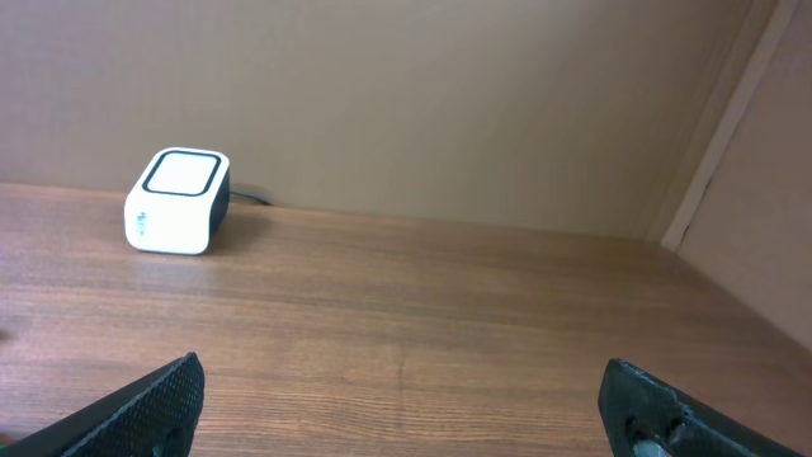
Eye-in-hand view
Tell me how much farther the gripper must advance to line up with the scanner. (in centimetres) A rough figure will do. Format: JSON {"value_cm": 35}
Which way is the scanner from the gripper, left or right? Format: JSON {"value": "left"}
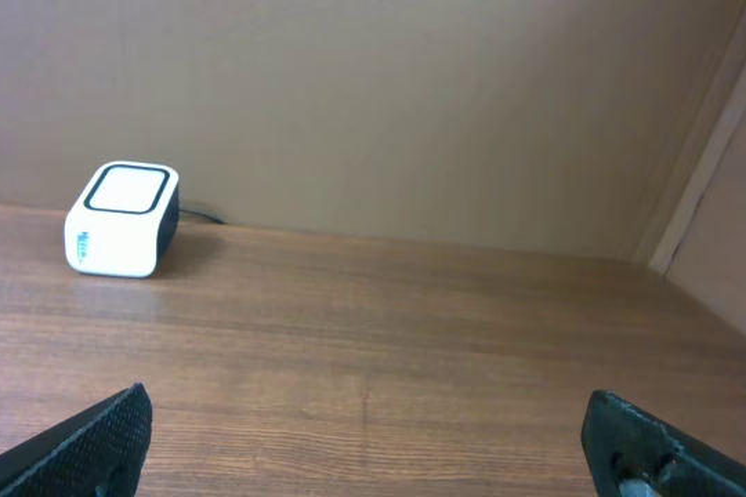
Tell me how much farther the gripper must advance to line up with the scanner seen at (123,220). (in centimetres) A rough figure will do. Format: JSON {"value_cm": 35}
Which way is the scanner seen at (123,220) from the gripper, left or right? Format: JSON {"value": "left"}
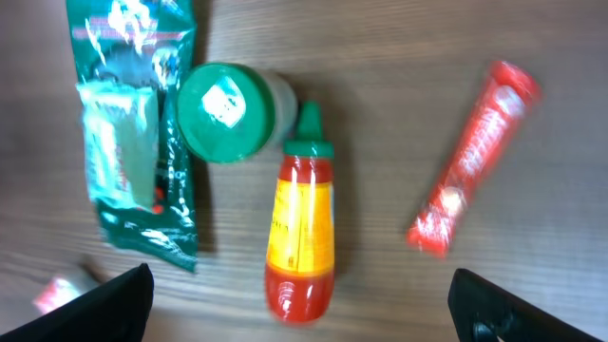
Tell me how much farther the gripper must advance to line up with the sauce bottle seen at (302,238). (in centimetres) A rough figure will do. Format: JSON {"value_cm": 12}
